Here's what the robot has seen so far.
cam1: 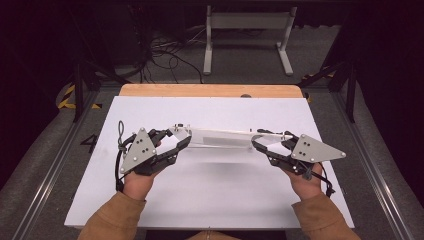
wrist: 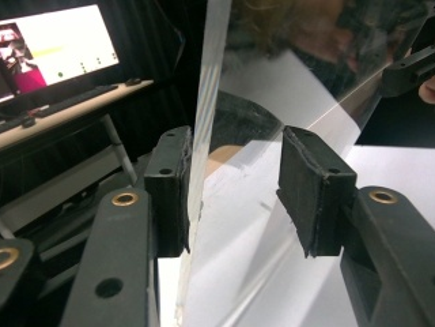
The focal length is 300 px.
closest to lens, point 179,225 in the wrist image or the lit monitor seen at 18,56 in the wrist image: point 179,225 in the wrist image
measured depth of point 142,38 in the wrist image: 2.20 m
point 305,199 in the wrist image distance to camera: 0.09 m
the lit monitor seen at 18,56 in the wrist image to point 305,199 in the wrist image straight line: 1.80 m
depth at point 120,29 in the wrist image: 2.02 m
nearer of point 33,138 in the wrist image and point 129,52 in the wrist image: point 33,138 in the wrist image
